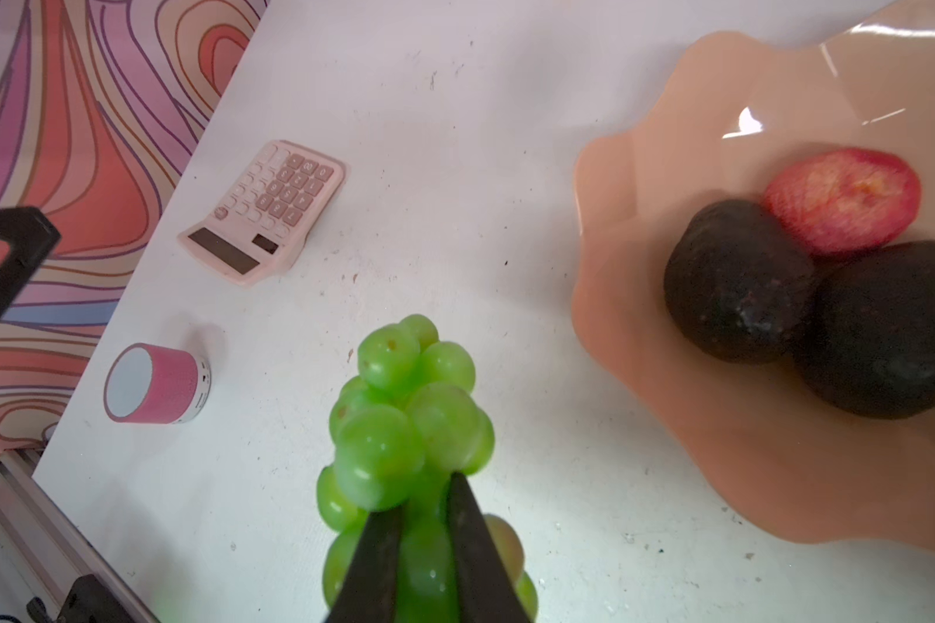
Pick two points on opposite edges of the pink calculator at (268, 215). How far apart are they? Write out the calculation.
Physical span ≈ 14.8 cm
Edge pixels: (215, 271), (325, 156)
Span in the image = √((325 − 215)² + (271 − 156)²) = 159 px
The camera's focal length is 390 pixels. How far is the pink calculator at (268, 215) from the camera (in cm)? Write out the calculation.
Depth = focal length × physical span ÷ span in the image = 390 × 14.8 ÷ 159 = 36.3 cm
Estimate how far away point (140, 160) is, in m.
0.518
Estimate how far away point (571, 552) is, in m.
0.231
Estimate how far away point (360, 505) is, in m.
0.076
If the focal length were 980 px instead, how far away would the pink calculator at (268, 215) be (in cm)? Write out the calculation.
Depth = focal length × physical span ÷ span in the image = 980 × 14.8 ÷ 159 = 91.2 cm
